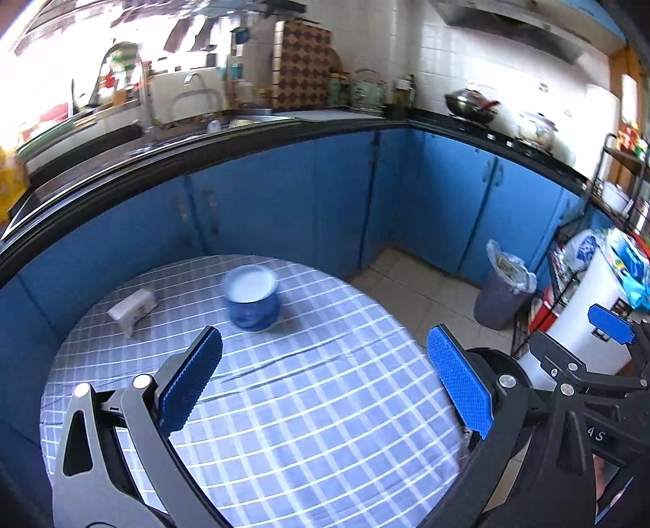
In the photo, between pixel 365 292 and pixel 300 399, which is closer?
pixel 300 399

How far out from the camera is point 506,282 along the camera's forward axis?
0.864 meters

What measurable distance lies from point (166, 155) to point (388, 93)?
4.531 feet

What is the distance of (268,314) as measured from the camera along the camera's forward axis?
1.004ft

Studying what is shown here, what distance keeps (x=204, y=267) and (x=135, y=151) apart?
0.569 m

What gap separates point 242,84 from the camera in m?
0.780

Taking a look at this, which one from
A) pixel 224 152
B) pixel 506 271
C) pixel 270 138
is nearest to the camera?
pixel 224 152

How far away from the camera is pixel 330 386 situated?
0.257 m

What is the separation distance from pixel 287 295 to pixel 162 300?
202 millimetres

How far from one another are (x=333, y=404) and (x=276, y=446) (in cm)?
7.7

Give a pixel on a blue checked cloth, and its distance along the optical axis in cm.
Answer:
(325, 427), 21.8 cm

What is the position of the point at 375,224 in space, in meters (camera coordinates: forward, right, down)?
(1.188, 0.249, -0.179)

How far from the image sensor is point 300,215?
27.67 inches

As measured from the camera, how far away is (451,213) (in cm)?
113.8

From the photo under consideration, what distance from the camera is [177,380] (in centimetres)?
6.7

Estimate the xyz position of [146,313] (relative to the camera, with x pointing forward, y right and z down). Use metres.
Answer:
(0.303, -0.267, 0.078)

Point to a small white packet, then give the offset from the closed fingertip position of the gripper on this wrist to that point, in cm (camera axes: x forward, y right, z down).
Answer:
(132, 307), offset (14.8, -27.3, 3.0)

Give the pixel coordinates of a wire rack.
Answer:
(566, 289)

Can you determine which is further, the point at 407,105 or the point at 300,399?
the point at 407,105

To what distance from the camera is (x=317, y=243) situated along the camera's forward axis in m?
0.850
